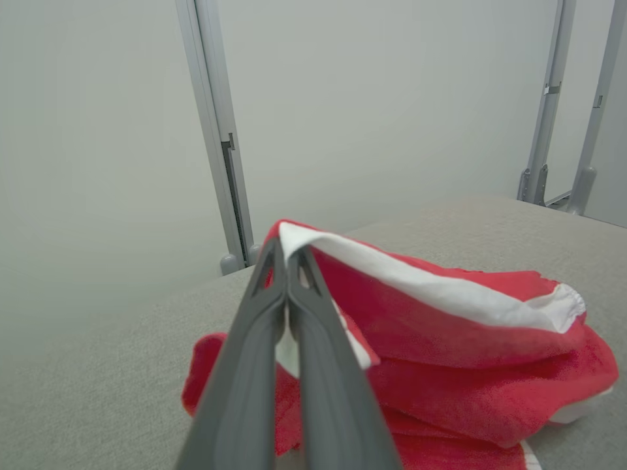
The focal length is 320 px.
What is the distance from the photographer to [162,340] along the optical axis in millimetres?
320

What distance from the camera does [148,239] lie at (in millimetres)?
613

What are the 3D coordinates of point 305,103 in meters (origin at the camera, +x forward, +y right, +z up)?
(0.674, -0.018, 0.282)

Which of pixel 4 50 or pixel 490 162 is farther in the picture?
pixel 490 162

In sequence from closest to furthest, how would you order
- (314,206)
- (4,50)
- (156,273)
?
(4,50) → (156,273) → (314,206)

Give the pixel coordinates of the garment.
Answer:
[464,326]

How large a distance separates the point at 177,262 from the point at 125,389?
420 mm

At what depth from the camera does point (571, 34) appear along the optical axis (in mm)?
916

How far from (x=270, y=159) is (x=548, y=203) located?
1074 millimetres

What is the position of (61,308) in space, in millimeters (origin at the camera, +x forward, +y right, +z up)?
(578, -485, -142)

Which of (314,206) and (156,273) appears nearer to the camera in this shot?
(156,273)

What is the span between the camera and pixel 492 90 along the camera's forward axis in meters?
0.902

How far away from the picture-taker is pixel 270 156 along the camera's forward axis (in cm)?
68.3

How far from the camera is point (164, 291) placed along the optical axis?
0.667 m

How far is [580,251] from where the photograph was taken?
40.9 cm

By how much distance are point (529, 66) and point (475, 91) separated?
0.706ft

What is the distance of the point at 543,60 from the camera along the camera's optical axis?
939 mm

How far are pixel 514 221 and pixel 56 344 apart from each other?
0.631m
